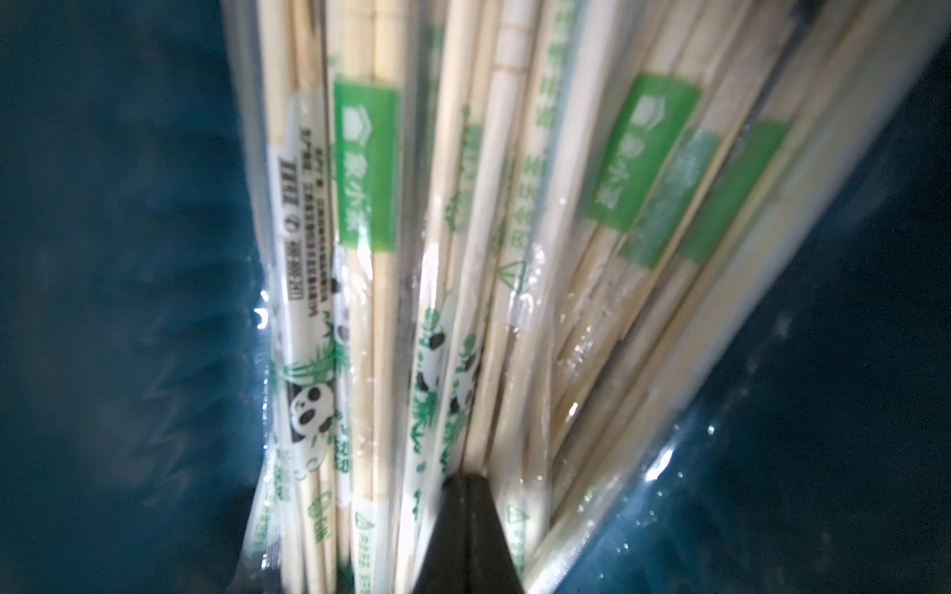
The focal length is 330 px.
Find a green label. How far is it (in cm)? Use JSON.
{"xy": [364, 102], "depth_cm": 5.6}
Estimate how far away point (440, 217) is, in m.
0.06
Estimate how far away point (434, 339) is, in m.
0.07
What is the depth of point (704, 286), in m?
0.07
